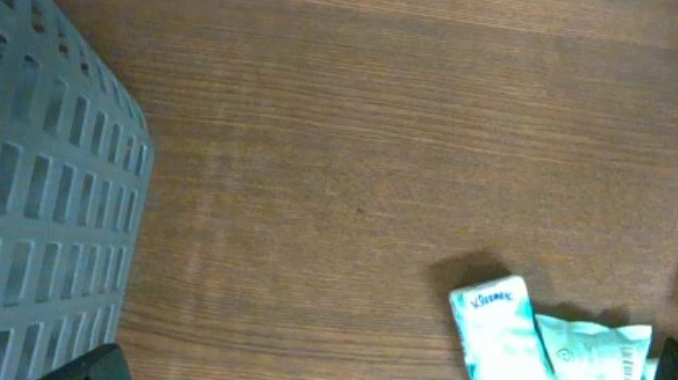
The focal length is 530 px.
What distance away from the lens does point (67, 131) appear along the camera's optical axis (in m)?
0.27

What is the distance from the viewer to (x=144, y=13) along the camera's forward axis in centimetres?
44.0

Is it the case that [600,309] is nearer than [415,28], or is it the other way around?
[600,309]

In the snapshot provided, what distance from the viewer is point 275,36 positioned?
0.43m

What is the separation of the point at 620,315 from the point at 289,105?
0.969ft

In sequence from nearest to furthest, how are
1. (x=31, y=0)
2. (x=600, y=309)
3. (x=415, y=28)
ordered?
(x=31, y=0) < (x=600, y=309) < (x=415, y=28)

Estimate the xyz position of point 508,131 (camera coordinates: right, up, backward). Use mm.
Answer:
(133, 46, -401)

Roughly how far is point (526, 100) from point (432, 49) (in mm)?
85

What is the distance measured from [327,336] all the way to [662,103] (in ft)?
1.04

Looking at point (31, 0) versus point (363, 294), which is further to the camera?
point (363, 294)

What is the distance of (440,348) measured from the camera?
37.8 centimetres

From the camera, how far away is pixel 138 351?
0.40 metres

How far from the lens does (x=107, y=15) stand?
17.40 inches

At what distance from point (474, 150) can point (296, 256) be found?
0.514 feet

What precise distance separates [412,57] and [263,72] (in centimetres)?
11.8

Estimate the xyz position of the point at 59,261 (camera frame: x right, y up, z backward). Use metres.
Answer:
(-0.141, -0.037, -0.286)

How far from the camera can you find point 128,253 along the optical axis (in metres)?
0.39

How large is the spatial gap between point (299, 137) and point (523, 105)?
176mm

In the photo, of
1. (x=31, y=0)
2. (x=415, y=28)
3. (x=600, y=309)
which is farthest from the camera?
(x=415, y=28)

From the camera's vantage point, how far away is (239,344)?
0.39 m

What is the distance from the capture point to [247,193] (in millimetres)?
409

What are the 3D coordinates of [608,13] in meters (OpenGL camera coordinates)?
(0.221, 0.145, -0.410)
